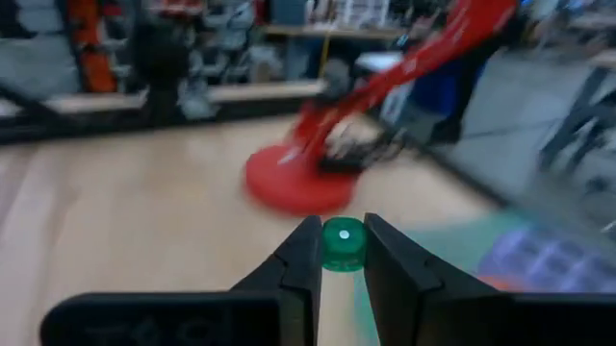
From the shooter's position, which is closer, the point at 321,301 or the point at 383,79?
the point at 321,301

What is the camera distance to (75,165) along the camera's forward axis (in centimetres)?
40.1

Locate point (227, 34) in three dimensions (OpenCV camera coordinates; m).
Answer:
(-0.492, -0.814, 1.800)

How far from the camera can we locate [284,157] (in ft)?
1.347

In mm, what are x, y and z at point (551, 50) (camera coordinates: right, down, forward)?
(3111, -1629, 4050)

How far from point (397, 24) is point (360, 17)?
333mm

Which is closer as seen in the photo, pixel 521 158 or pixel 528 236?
pixel 528 236

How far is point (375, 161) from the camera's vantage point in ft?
1.580

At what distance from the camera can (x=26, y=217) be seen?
31.8 centimetres

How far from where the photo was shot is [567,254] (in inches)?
8.94

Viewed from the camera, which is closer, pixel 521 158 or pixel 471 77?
pixel 521 158

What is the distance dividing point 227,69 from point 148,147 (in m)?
1.621

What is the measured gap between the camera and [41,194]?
0.350 metres

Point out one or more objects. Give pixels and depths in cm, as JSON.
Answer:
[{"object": "small green die", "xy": [341, 244], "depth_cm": 9.4}]

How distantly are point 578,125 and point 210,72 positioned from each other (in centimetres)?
256.4

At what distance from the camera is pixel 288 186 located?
1.185ft

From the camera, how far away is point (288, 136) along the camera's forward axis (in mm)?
528

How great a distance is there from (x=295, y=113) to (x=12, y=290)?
45.9 cm
